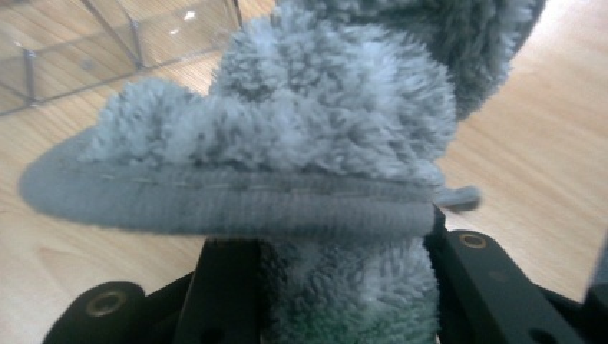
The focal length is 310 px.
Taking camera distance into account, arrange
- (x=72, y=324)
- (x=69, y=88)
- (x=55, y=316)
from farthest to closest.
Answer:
1. (x=69, y=88)
2. (x=55, y=316)
3. (x=72, y=324)

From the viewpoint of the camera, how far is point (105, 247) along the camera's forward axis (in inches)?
7.62

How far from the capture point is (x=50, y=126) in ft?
0.71

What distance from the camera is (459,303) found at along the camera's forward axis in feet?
0.20

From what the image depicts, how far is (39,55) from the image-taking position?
0.23 meters

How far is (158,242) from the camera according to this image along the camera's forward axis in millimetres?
194

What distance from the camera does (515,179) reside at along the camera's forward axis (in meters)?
0.20

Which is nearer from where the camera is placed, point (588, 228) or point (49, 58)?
point (588, 228)

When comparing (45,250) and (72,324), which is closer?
(72,324)

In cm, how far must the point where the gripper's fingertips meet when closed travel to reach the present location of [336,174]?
5.7

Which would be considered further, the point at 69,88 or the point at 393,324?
the point at 69,88

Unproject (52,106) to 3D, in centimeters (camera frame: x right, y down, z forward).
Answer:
(-18.1, -4.7, 22.3)

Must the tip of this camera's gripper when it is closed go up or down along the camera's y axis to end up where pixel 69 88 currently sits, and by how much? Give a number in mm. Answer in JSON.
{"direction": "up", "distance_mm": 68}

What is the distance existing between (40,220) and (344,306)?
0.735ft

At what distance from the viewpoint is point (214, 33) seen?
9.44 inches

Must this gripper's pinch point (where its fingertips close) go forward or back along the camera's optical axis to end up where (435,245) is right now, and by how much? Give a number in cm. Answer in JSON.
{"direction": "back", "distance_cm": 3.6}

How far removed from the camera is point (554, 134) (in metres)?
0.21

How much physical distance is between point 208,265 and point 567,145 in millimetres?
251

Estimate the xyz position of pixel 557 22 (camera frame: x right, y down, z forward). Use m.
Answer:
(0.197, -0.116, 0.241)

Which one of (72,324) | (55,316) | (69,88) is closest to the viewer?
(72,324)

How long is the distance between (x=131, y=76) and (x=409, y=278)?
0.789 feet

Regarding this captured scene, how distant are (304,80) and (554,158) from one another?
227 mm

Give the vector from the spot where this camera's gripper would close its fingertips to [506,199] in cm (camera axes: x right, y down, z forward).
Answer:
(12.3, 1.2, 8.9)

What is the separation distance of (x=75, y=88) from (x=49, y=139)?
4.2 cm

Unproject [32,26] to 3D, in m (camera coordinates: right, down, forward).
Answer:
(-0.212, -0.114, 0.243)

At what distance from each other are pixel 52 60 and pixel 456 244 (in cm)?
29.5

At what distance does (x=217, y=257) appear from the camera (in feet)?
0.22
